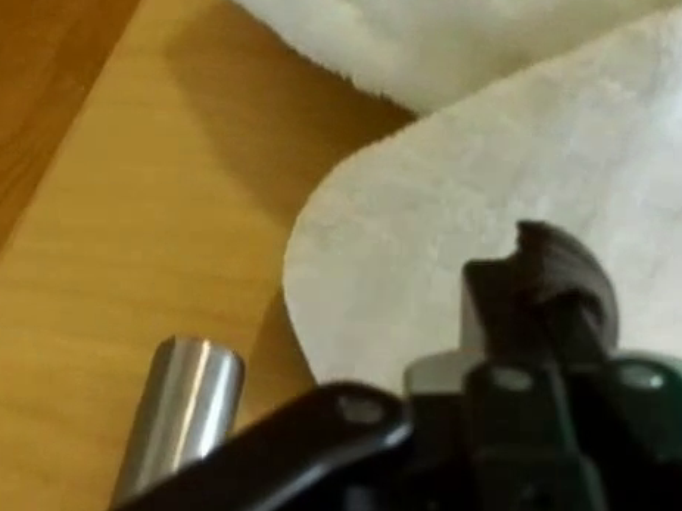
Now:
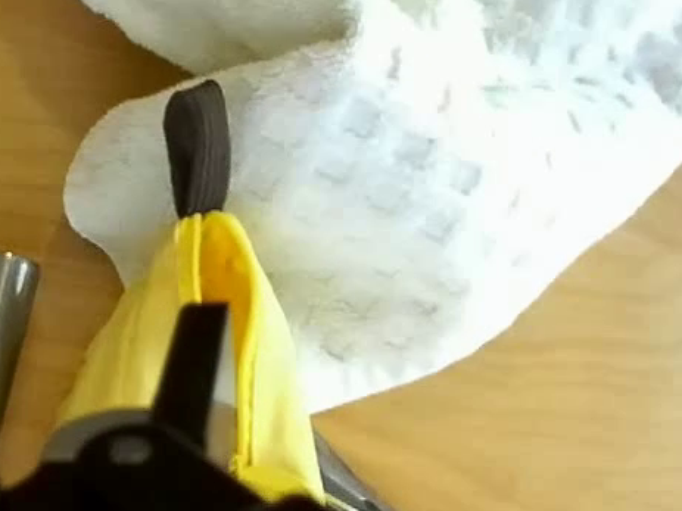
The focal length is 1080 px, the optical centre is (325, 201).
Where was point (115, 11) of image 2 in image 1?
[340, 51]
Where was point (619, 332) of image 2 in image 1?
out of view
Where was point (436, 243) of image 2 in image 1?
out of view
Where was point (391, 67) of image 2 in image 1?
out of view
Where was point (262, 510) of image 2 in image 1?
on the gripper
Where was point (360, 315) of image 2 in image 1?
out of view
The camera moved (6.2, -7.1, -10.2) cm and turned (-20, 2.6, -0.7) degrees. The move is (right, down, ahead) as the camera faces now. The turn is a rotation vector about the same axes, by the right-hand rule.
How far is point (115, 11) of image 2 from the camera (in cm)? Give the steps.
Match in image 1: (340, 51)
Lens distortion: small
Corrected for the turn = (340, 51) rotated by (20, -2.6, 0.7) degrees = (294, -371)
Parallax in y = -371 − 11 = -382 px
Pixels from centre = -371 − 201 = -572 px
Depth = (focal length × move down − pixels from centre × move ahead) / parallax = (1080 × (-7.1) − (-572) × (-10.2)) / (-382) = (-7668 − 5834.4) / (-382) = -13502.4 / (-382) = 35.3 cm
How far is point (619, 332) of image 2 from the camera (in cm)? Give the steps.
Match in image 1: out of view, so can't triangulate
Depth by eye ≈ 40.7 cm
